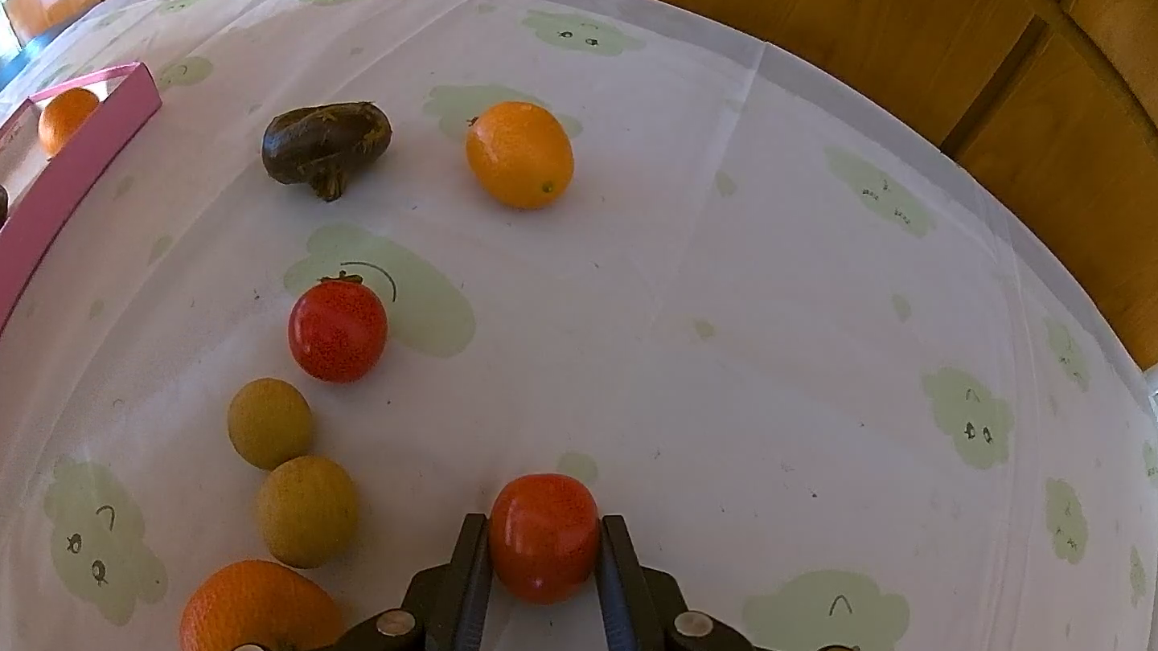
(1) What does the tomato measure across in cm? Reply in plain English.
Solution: Close to 2.5 centimetres.
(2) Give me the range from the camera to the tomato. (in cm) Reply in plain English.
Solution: Roughly 10.4 centimetres from the viewpoint.
